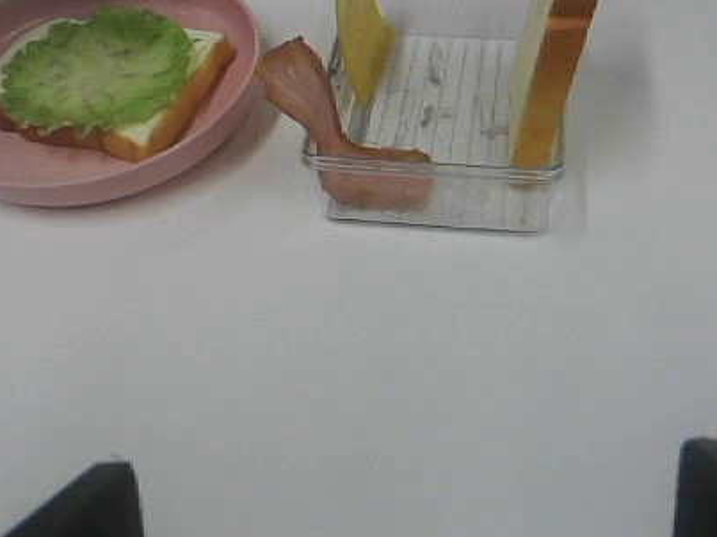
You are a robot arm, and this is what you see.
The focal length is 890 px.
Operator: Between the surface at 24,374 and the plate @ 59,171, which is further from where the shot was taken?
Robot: The plate @ 59,171.
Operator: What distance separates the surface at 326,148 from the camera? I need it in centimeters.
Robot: Roughly 45.5 centimeters.
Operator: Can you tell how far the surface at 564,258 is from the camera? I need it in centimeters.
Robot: Roughly 45.3 centimeters.
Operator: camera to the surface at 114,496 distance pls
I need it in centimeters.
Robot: Roughly 12.0 centimeters.
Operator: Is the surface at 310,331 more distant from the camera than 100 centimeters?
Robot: No.
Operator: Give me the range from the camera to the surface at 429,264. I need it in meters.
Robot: Roughly 0.458 meters.
